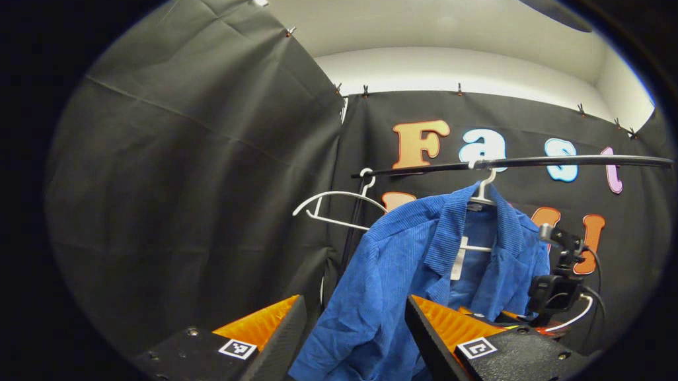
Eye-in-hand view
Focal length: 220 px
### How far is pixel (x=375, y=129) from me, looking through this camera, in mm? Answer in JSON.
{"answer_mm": 1070}

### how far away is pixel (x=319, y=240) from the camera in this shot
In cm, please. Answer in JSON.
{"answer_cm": 95.3}

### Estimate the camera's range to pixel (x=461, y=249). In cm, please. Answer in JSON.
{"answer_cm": 31.3}

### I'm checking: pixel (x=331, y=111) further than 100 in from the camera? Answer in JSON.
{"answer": false}

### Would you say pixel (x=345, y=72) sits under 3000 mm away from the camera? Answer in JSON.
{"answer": true}

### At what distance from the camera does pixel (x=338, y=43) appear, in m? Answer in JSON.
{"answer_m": 1.729}

